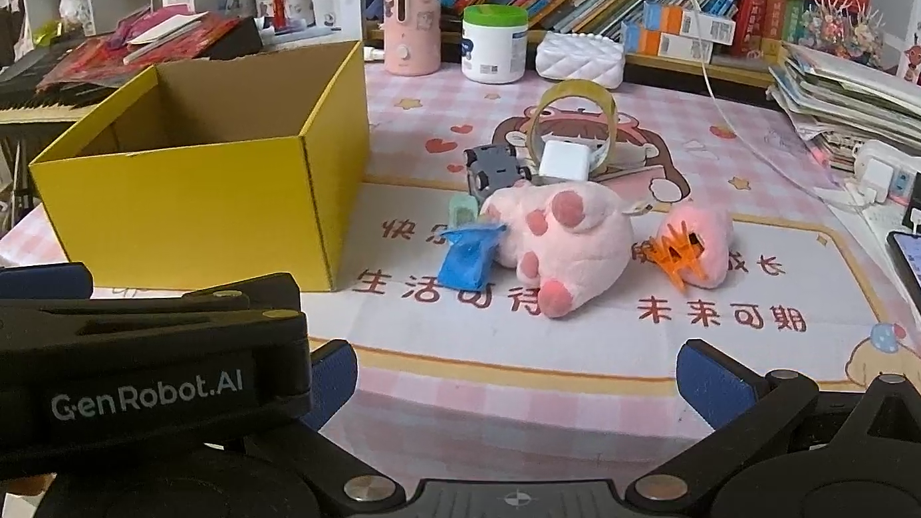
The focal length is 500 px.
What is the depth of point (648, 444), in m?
0.255
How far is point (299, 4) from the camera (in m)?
0.897
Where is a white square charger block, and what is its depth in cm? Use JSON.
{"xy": [566, 160], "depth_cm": 43.8}
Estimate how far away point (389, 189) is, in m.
0.441
